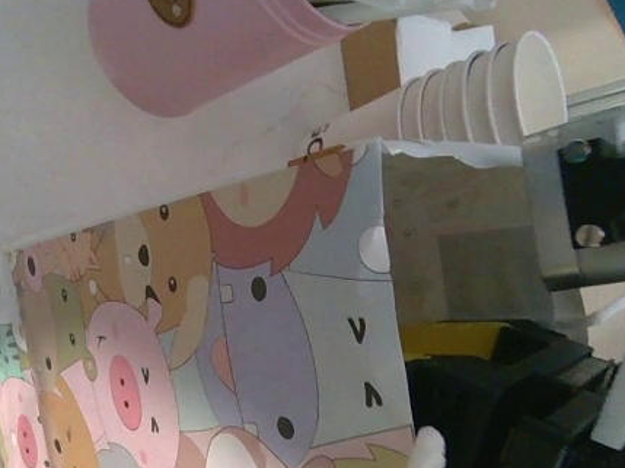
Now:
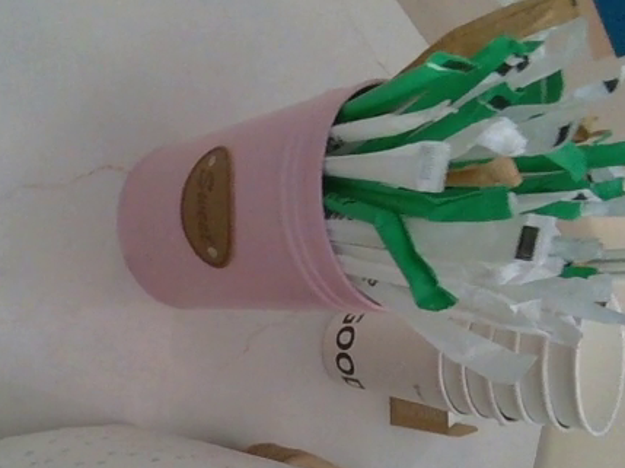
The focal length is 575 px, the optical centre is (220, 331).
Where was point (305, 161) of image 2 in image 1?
out of view
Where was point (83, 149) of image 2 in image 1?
out of view
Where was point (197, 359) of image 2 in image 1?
[180, 163]
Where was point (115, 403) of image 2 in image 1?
[111, 195]
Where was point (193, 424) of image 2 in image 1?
hidden
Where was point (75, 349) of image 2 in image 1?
[67, 142]
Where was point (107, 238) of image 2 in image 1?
[81, 43]
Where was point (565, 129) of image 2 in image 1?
out of view
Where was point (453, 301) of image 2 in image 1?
out of view
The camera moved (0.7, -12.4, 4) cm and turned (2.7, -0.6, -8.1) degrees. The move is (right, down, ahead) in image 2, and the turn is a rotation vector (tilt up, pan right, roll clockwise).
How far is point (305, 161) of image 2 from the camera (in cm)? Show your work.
Match in image 1: out of view, so can't triangulate
Estimated depth ≈ 22.9 cm
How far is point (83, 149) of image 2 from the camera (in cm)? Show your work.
Match in image 1: out of view, so can't triangulate
Estimated depth ≈ 32.6 cm
